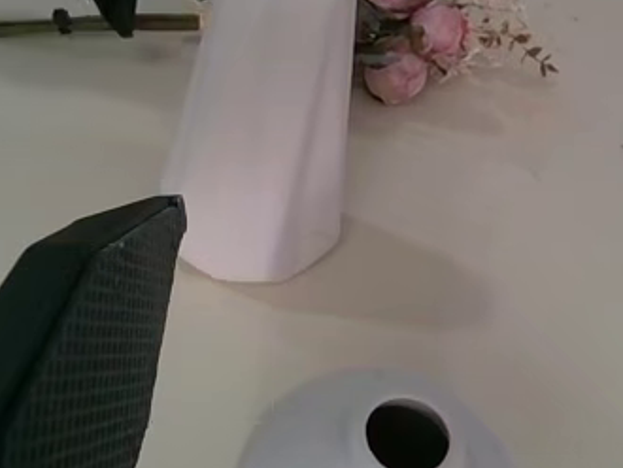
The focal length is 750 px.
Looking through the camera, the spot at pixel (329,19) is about 0.257 meters away.
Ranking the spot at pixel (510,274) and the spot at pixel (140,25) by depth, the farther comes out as the spot at pixel (140,25).
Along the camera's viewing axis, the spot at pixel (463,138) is 0.431 meters out.
